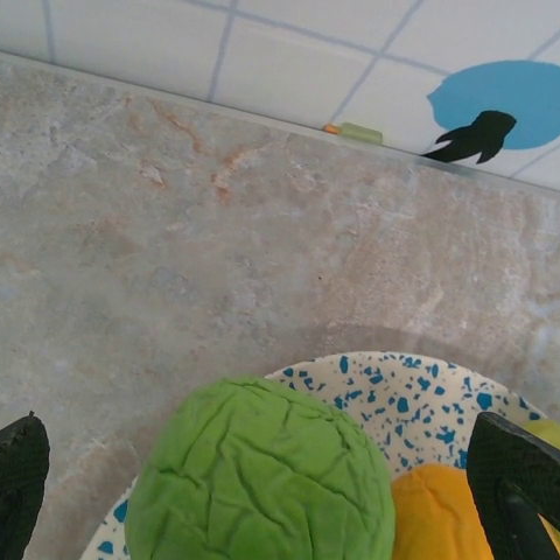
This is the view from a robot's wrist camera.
Please identify whether the orange fruit at [434, 513] or the plate at [428, 391] is farther from the gripper's fingertips. Return JSON. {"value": "plate"}
From the camera's view, to reach the green fruit at [265, 491], which way must the plate at [428, 391] travel horizontally? Return JSON. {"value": "left"}
Which vertical direction in image space increases the gripper's clearance from the green fruit at [265, 491]? Return JSON. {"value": "up"}
Look at the green fruit at [265, 491]. Is the plate at [428, 391] farther from the camera than that, or closer? Return JSON. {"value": "farther"}
